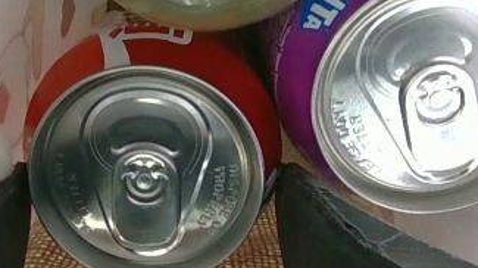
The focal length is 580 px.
To get my fingers lined up with the purple Fanta can @ (421, 68), which way and how far do I move sideways?
Approximately 59 mm right.
The distance from the gripper fingertips to the red can @ (153, 142) is what?
Something like 27 mm.
From the fingertips, how far forward (along the gripper axis) is the purple Fanta can @ (421, 68)?
The purple Fanta can @ (421, 68) is 6 mm ahead.
